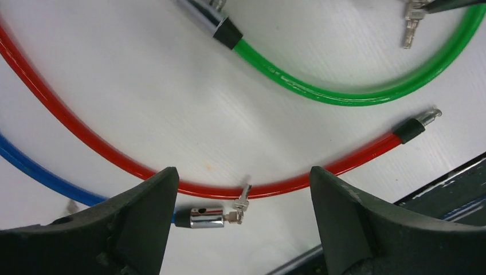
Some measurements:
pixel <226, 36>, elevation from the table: 1.9 centimeters
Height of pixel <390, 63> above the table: 0.0 centimeters
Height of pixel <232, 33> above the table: 1.8 centimeters
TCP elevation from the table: 11.8 centimeters
